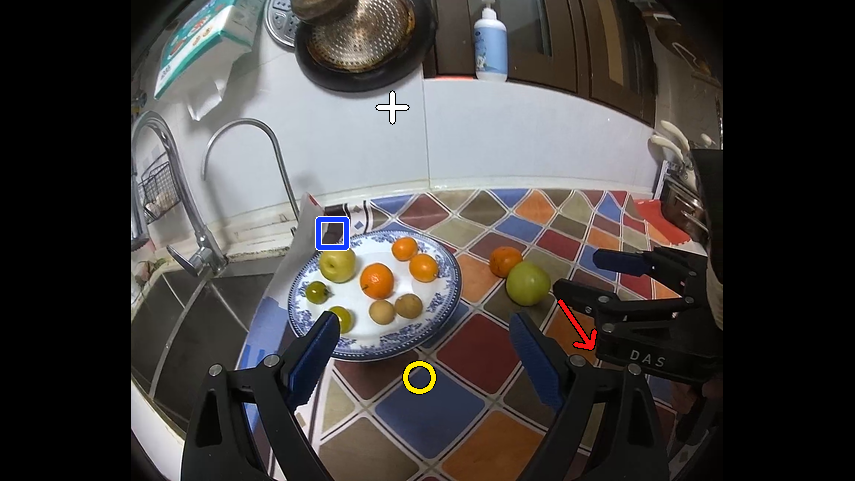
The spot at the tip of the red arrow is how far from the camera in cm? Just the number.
17.6

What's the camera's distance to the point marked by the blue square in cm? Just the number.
38.6

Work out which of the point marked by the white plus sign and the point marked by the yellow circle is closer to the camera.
point marked by the yellow circle

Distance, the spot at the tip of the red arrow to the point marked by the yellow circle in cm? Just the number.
18.1

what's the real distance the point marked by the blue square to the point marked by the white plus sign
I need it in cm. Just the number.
24.3

